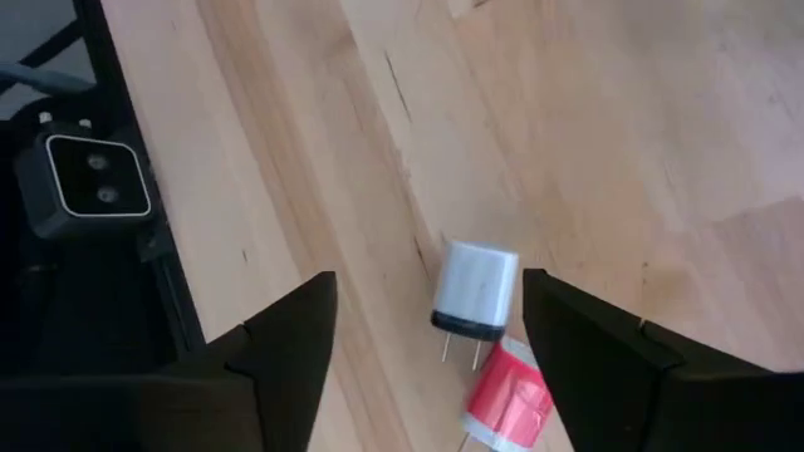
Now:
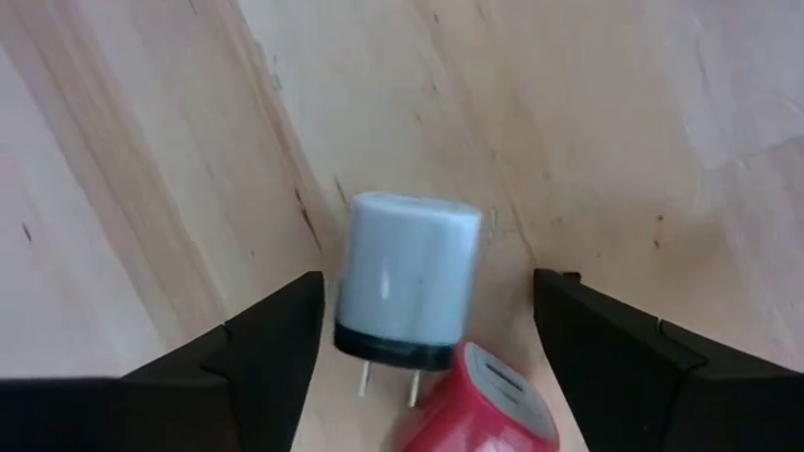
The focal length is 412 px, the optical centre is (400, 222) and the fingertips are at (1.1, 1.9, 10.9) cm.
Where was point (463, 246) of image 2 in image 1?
[507, 269]
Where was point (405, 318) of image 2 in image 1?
[472, 308]
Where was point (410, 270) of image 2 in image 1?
[476, 281]
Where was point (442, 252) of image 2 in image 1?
[495, 272]
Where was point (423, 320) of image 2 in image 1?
[483, 310]
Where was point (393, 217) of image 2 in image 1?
[469, 251]
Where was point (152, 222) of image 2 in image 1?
[325, 255]
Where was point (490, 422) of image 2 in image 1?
[523, 374]
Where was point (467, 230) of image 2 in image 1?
[510, 260]
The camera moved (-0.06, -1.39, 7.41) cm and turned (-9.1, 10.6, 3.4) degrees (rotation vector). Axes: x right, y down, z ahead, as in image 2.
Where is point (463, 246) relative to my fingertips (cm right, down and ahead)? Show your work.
Same point in image 1: (507, 269)
Lens distortion: small
With the camera's turn undone = (507, 269) rotated by (9.1, -10.6, -3.4) degrees = (429, 199)
Disparity in y = 199 - 246 = -47 px
Pixels from centre = 199 - 222 = -23 px
Depth = (focal length × move down - pixels from centre × move ahead) / disparity = (412 × (-1.39) - (-23) × 7.41) / (-47) = (-572.68 - (-170.43)) / (-47) = -402.25 / (-47) = 8.6 cm
Right of the camera = (x - centre x) × depth / focal length = (463 - 400) × 8.6 / 412 = 1.3 cm
Down from the camera = (y - centre y) × depth / focal length = (246 - 222) × 8.6 / 412 = 0.5 cm
Offset = (right, down, depth) - fingertips = (1.3, 0.5, 8.6) - (1.1, 1.9, 10.9) = (0.2, -1.4, -2.3) cm
If I closed now, would that point be between the fingertips? no
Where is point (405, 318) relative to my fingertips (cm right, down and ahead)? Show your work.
Same point in image 1: (472, 308)
Lens distortion: small
With the camera's turn undone = (472, 308) rotated by (9.1, -10.6, -3.4) degrees = (397, 238)
Disparity in y = 238 - 318 = -80 px
Pixels from centre = 238 - 222 = 16 px
Depth = (focal length × move down - pixels from centre × move ahead) / disparity = (412 × (-1.39) - 16 × 7.41) / (-80) = (-572.68 - 118.56) / (-80) = -691.24 / (-80) = 8.6 cm
Right of the camera = (x - centre x) × depth / focal length = (405 - 400) × 8.6 / 412 = 0.1 cm
Down from the camera = (y - centre y) × depth / focal length = (318 - 222) × 8.6 / 412 = 2.0 cm
Offset = (right, down, depth) - fingertips = (0.1, 2.0, 8.6) - (1.1, 1.9, 10.9) = (-1.0, 0.1, -2.3) cm
If I closed now, would that point be between the fingertips? yes
